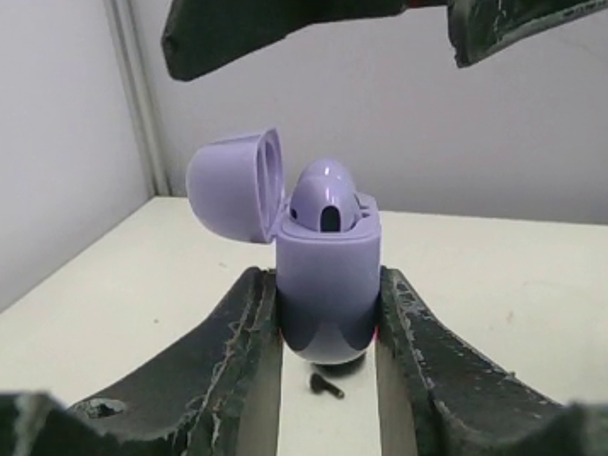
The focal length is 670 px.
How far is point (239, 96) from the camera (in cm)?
91.9
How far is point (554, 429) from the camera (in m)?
0.036
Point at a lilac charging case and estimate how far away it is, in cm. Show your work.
Location: (326, 227)
Edges: (235, 138), (373, 332)
Span in the image = √((373 − 235)² + (332 − 138)²) = 238 px
Actual span ≈ 4.6 cm
Depth = focal length × actual span ÷ span in the image = 670 × 4.6 ÷ 238 = 12.9 cm
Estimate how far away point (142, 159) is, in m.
0.987
